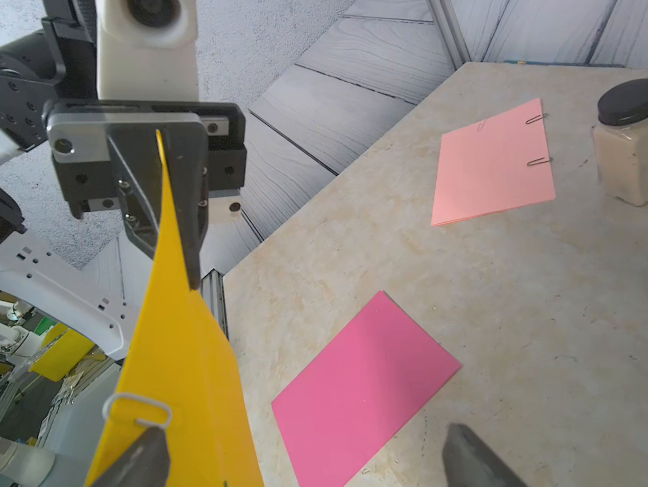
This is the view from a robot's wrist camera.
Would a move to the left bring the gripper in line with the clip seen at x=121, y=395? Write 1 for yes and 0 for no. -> 1
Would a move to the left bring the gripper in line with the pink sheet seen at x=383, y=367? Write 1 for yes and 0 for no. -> 0
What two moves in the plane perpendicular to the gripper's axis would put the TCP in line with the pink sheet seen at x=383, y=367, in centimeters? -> Right 8 centimeters; down 21 centimeters
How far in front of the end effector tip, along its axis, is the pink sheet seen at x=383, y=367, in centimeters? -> Approximately 23 centimeters
